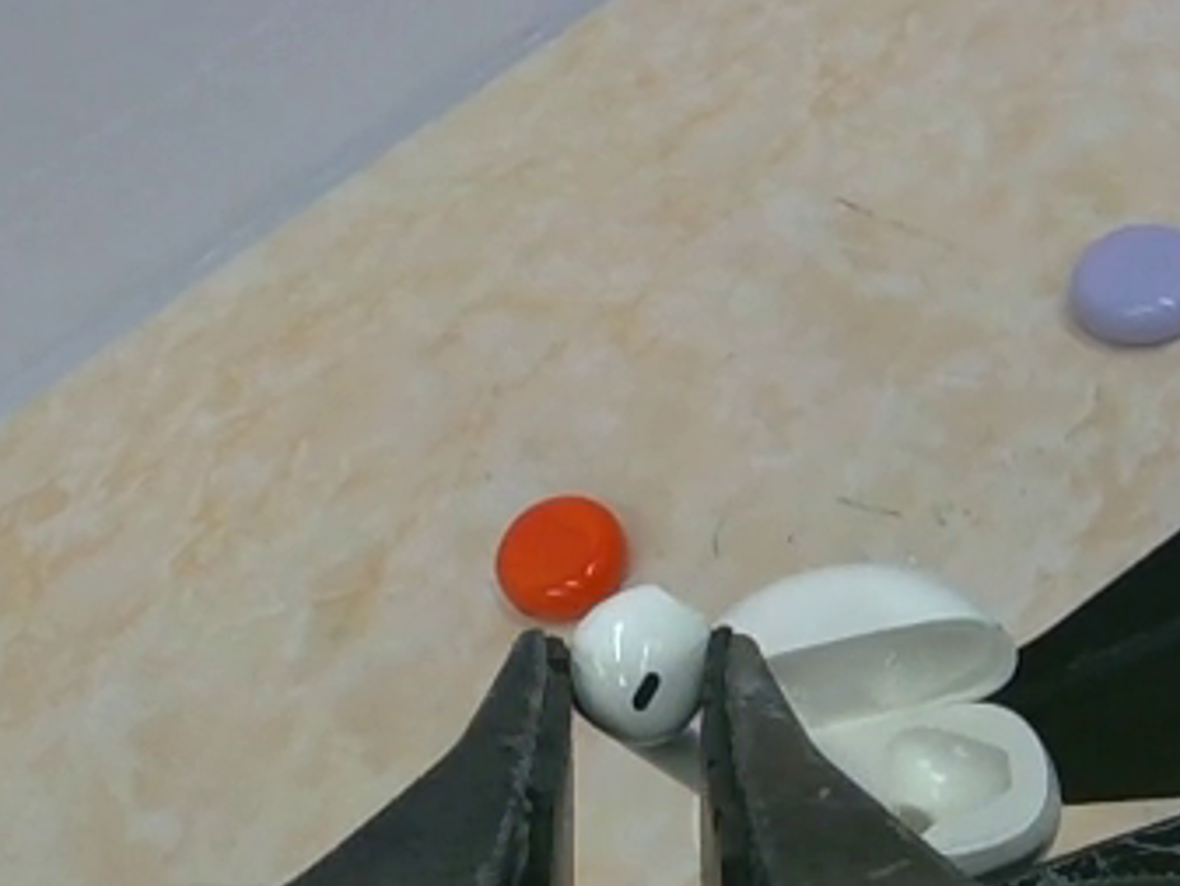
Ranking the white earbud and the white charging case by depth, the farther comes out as the white charging case.
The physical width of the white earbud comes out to 14 mm.
